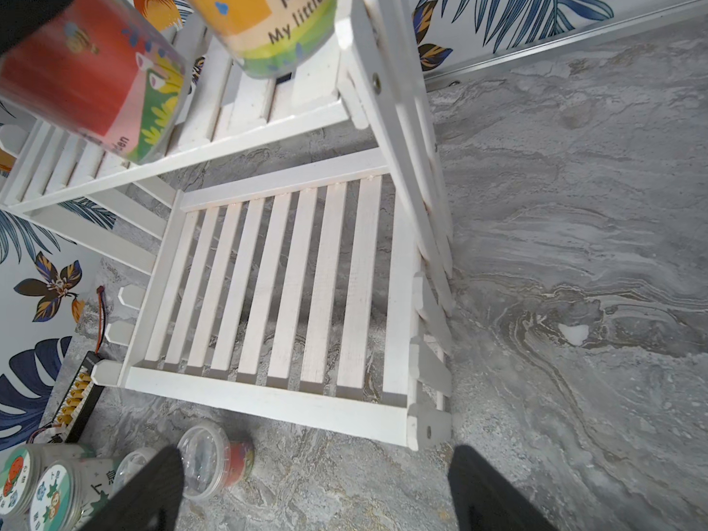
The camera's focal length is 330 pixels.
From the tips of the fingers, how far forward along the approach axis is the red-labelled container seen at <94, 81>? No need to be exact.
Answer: 0.09 m ahead.
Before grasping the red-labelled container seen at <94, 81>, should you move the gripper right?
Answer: no
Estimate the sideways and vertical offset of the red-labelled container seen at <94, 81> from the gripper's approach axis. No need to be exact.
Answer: It's 0.09 m left and 0.10 m up.
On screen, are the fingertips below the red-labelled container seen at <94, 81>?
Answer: Yes.
